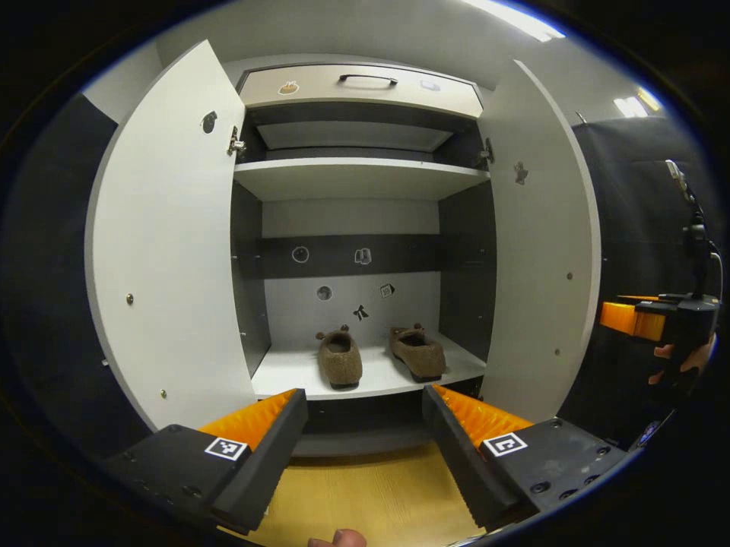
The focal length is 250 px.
Work out how far pixel (x=522, y=378) is from the camera's viewpoint. A rough figure will do.
approximately 305 mm
Depth-wise, how much farther is pixel (x=415, y=315) than pixel (x=551, y=221)? A rough figure will do.
approximately 421 mm
As seen in the photo, which lies farther from the camera: pixel (x=527, y=428) or pixel (x=387, y=440)?
pixel (x=387, y=440)
Find the depth of pixel (x=305, y=200). A rough figure will do.
approximately 608 mm
Calculate the distance from pixel (x=443, y=412) to pixel (x=305, y=200). A rough figure will do.
approximately 622 mm
Work out how far pixel (x=527, y=428) is from pixel (x=387, y=440). A rough figure will do.
approximately 495 mm
Checking: how far is pixel (x=443, y=412) from my camera right now? A rough figure will do.
approximately 106 mm
